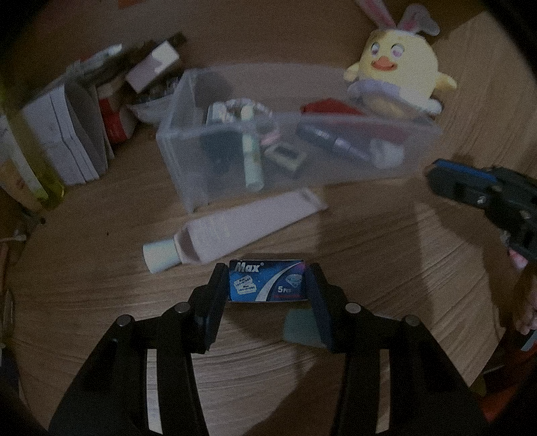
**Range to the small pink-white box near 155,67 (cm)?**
~18.0 cm

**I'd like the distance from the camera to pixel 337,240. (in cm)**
~15.4 cm

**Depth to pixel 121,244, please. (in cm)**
~14.4 cm

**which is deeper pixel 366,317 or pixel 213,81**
Pixel 213,81

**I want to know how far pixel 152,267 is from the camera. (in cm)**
~11.8 cm

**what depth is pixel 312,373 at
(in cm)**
~9.8 cm

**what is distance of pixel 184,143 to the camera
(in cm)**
~11.1 cm

